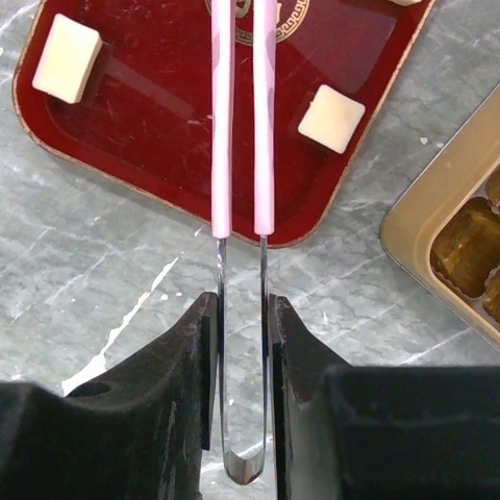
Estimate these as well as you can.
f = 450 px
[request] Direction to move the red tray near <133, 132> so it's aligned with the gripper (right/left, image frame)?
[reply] right
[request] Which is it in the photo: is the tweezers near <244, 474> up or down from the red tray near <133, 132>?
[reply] down
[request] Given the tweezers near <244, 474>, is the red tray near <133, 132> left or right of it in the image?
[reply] left
